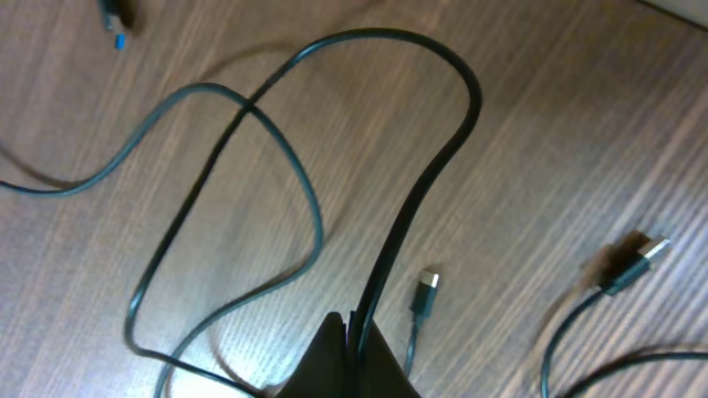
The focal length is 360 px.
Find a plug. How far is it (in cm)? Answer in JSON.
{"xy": [627, 270], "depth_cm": 16.6}
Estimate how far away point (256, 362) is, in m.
0.212
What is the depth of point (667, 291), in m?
0.170
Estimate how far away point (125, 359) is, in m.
0.228
